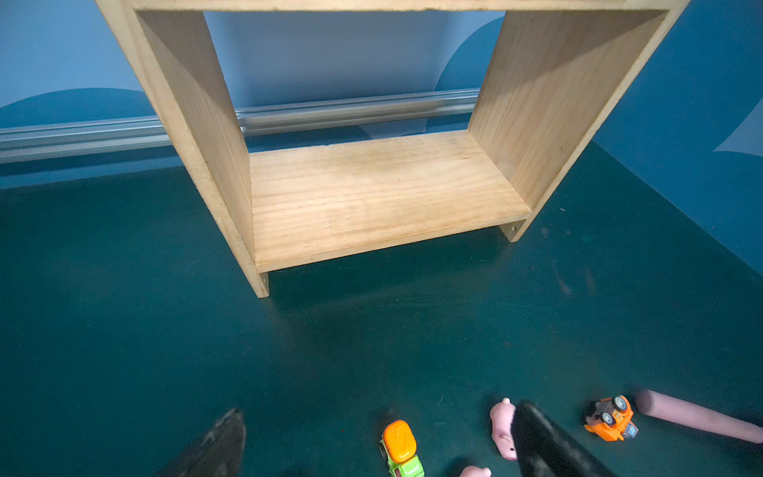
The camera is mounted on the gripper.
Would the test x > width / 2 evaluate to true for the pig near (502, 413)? yes
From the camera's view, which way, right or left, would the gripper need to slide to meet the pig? right
